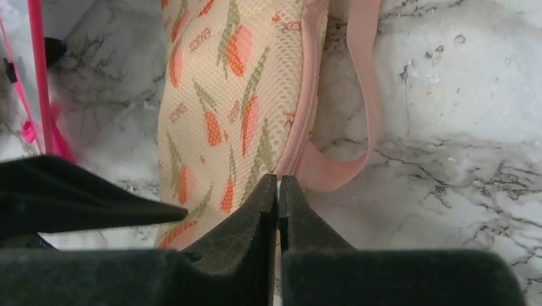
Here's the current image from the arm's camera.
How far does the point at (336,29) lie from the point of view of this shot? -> 0.254 meters.
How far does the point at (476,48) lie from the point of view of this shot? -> 0.206 meters.
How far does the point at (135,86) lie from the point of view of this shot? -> 0.366 meters.
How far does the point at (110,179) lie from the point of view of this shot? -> 0.379 meters.
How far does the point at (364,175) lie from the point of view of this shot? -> 0.240 meters.
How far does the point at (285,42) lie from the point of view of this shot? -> 0.187 meters.
